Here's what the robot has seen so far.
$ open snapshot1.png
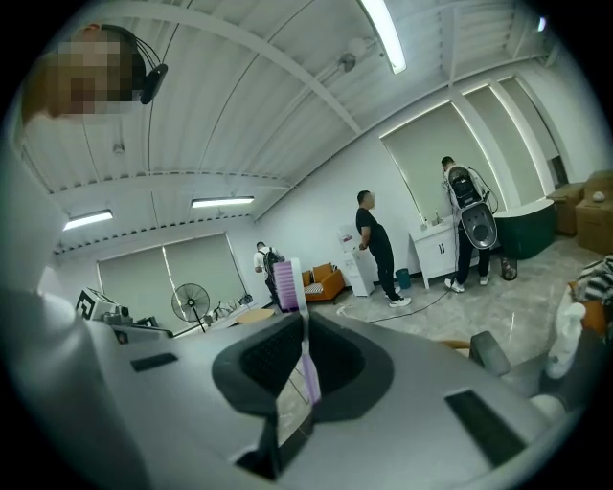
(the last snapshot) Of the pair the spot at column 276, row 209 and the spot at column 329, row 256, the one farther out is the spot at column 276, row 209.
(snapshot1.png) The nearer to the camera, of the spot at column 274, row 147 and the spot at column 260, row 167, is the spot at column 274, row 147.
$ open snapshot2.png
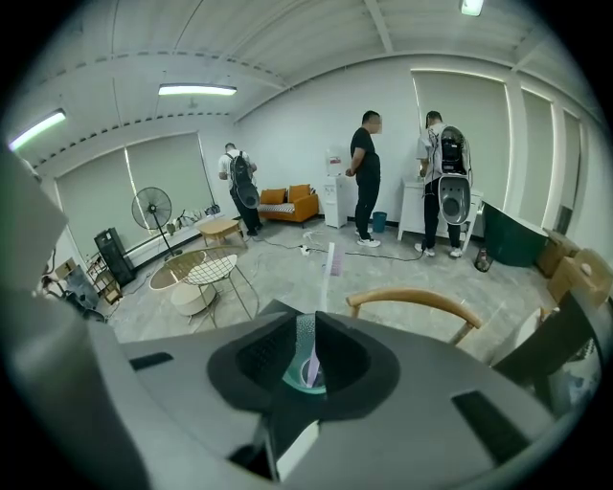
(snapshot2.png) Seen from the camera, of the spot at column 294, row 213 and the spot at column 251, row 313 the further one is the spot at column 294, row 213.
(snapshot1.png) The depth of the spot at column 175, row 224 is 2.8 metres.
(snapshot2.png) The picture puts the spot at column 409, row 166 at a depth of 1.7 metres.
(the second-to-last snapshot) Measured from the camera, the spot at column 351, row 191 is 2.6 metres away.
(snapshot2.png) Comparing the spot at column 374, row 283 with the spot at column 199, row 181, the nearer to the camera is the spot at column 374, row 283.
